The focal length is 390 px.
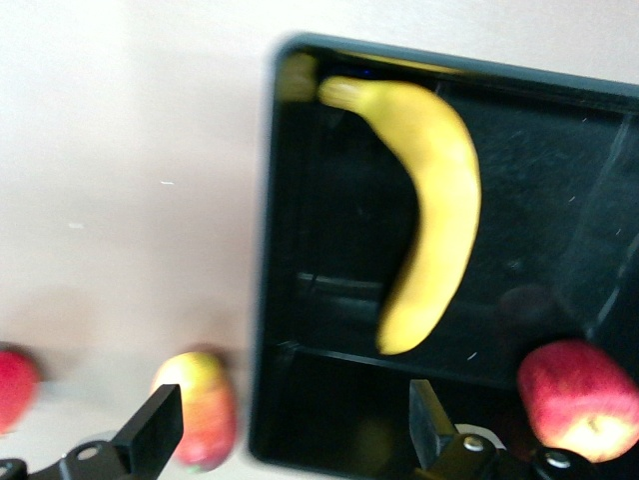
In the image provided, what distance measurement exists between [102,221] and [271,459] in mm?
214

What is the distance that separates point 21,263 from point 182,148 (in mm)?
188

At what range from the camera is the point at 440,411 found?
0.405 ft

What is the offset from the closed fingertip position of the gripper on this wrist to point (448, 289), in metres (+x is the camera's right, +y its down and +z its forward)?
(0.090, -0.034, 0.081)

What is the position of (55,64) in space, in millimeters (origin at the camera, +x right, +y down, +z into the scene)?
(-172, -116, 247)

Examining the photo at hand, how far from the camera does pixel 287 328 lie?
1.047ft

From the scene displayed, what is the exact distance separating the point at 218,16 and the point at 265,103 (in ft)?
0.18

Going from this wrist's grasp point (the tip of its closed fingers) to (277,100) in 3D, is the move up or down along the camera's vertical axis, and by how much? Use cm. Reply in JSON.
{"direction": "up", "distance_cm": 12.1}

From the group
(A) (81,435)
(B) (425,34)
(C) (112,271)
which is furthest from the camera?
(A) (81,435)

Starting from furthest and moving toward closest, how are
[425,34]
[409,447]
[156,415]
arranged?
[409,447] > [425,34] > [156,415]

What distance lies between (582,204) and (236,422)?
1.047ft

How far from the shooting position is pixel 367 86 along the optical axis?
22.5cm

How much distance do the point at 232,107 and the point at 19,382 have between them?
318 millimetres

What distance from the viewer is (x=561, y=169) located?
244mm

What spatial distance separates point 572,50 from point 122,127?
0.28 meters

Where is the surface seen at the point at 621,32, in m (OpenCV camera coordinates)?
(0.161, -0.114, 0.207)

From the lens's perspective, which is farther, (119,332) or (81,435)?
(81,435)

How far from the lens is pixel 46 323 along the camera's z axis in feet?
1.16

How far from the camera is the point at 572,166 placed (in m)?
0.24

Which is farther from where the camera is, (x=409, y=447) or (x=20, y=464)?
(x=409, y=447)

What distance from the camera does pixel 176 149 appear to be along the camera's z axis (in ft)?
0.87

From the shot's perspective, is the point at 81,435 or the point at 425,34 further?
the point at 81,435

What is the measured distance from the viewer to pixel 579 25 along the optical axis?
0.21 metres

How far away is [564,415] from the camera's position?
26.6 centimetres

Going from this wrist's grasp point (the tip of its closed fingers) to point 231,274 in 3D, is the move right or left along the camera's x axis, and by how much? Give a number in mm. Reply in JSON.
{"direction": "left", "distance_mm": 62}

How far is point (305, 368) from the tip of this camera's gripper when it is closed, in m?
0.16

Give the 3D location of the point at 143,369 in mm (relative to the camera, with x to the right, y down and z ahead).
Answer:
(-171, 119, 366)
